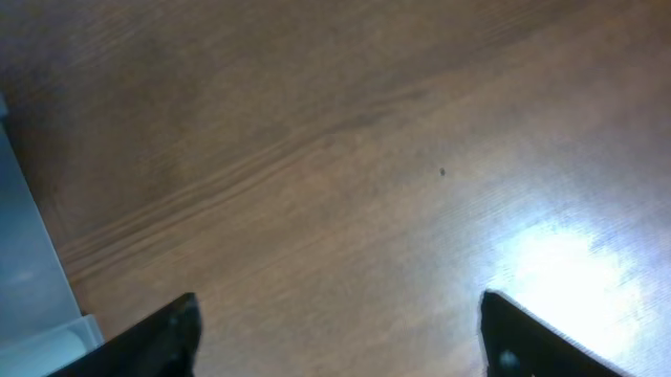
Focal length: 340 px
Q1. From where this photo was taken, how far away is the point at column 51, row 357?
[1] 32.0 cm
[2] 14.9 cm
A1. [1]

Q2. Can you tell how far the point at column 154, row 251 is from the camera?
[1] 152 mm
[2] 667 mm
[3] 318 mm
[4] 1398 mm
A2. [3]

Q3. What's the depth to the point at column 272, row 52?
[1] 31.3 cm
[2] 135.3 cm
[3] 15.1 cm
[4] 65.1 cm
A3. [1]

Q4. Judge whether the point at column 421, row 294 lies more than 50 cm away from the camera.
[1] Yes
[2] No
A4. [2]

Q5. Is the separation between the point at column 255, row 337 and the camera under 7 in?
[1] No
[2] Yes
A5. [1]

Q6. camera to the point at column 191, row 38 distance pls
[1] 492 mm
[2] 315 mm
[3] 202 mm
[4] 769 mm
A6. [2]

